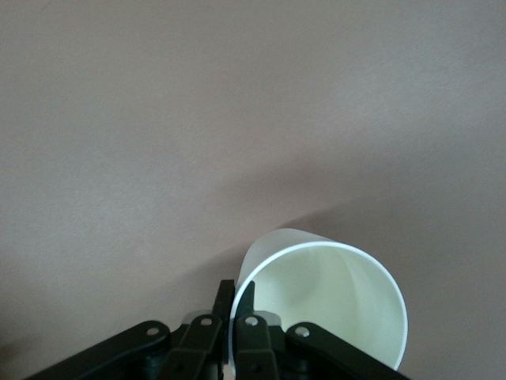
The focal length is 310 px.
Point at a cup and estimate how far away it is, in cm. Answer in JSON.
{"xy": [319, 280], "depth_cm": 20.2}
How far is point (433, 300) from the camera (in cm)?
25.1
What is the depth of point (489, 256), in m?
0.25
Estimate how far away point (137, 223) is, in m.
0.24
